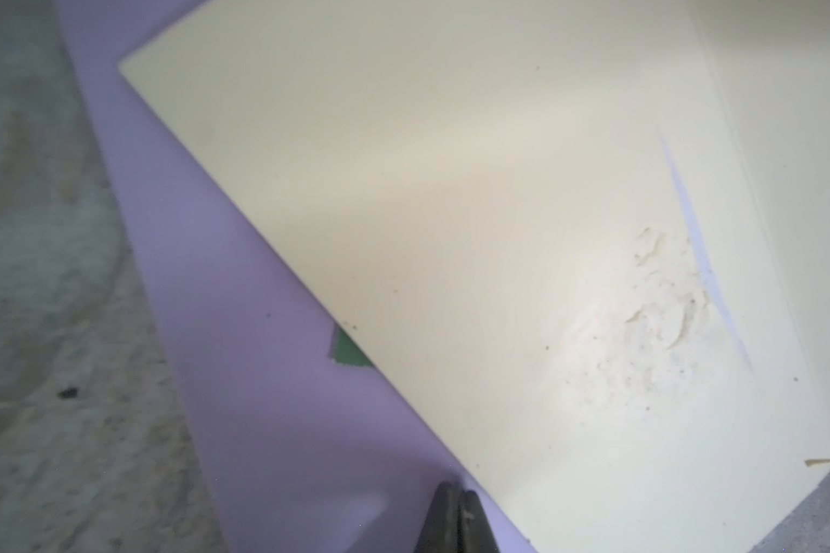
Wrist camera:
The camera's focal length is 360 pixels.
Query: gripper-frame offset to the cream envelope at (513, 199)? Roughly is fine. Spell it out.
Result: Two centimetres right; seven centimetres up; two centimetres forward.
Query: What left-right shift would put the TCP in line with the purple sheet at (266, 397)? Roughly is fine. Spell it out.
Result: Four centimetres left.
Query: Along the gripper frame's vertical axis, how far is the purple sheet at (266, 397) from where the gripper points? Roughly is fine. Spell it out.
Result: Three centimetres up.
